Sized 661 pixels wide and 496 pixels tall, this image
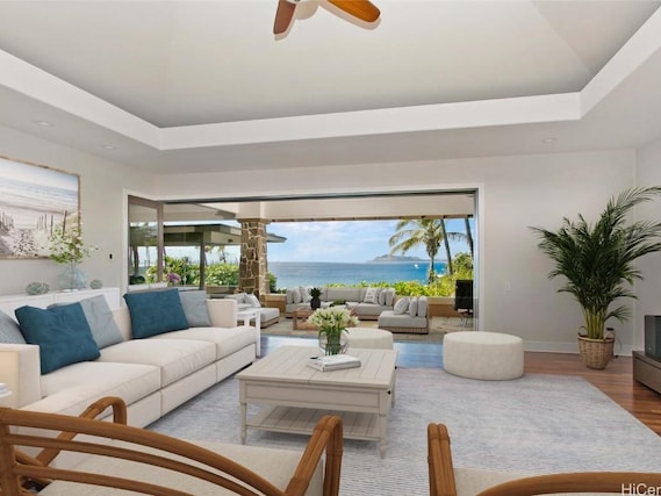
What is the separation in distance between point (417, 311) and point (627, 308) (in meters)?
3.23

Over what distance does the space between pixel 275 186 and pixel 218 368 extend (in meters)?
3.19

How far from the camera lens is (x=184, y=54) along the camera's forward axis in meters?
3.78

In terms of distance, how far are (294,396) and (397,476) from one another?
80 centimetres

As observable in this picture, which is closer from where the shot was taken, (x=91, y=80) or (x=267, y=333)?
(x=91, y=80)

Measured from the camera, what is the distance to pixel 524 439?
2.68 m

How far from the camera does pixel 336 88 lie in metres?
4.14

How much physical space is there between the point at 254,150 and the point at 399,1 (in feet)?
8.65

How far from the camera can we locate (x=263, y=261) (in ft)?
33.1

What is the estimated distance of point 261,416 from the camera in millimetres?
2816

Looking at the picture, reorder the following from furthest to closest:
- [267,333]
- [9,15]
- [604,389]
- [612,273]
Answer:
[267,333], [612,273], [604,389], [9,15]

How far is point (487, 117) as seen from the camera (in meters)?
4.09

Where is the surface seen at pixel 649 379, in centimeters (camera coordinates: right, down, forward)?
(289, 119, 358)

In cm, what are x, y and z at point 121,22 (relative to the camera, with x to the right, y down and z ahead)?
(-168, -181, 333)

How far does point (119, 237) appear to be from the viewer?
598cm

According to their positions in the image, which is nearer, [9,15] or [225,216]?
[9,15]

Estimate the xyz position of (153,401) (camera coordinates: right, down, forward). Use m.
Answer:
(-1.25, 1.09, 2.93)

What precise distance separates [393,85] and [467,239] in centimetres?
847

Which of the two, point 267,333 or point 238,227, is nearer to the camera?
point 267,333

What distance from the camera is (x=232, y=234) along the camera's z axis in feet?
33.7

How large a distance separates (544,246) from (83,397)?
511 centimetres

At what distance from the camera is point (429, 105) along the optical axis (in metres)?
4.31

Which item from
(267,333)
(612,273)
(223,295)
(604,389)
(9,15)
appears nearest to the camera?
(9,15)
